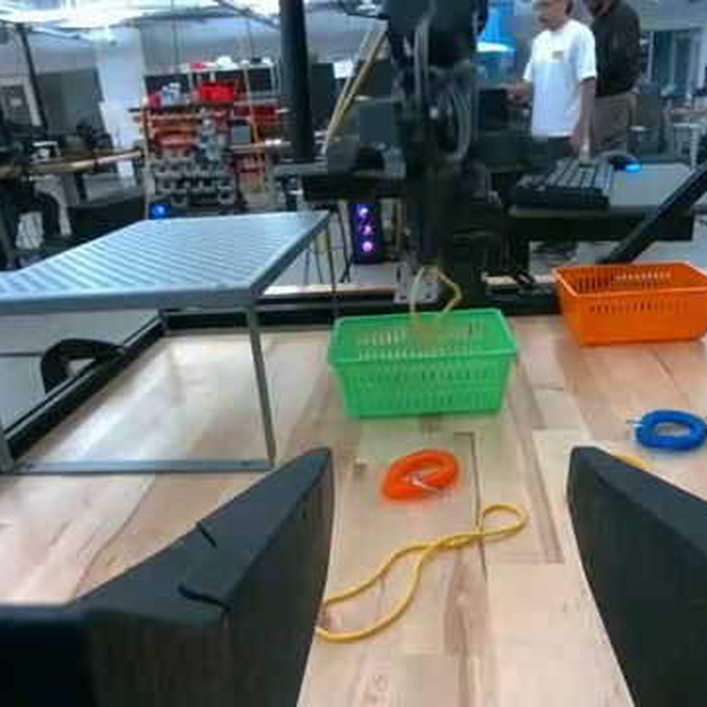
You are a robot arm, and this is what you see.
Query: Am I, at my fingertips, closer than 1000 mm to the grey perforated stand located at [175, 264]?
a: Yes
b: No
Result: a
